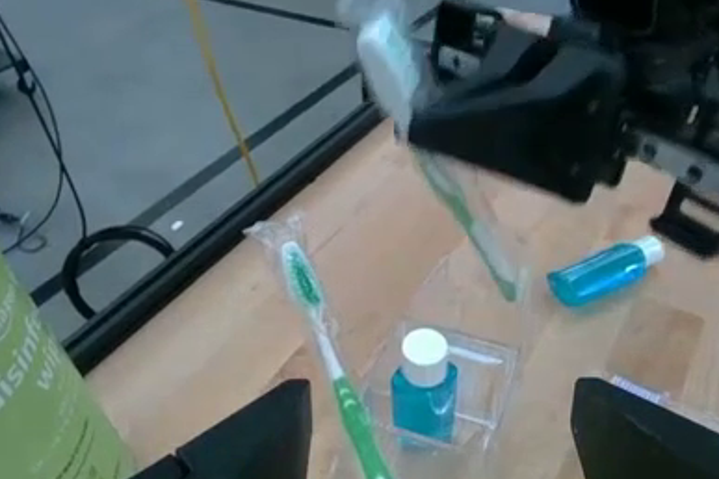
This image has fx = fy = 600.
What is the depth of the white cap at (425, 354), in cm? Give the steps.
Actual size: about 3.0 cm
Opposite edges: (425, 329), (425, 387)
Size in the image = 387 - 329 = 58 px
Distance from the camera = focal length * actual size / size in the image = 600 * 3.0 / 58 = 31.0 cm
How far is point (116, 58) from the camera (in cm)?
277.6
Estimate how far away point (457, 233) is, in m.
0.499
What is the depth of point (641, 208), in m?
0.510
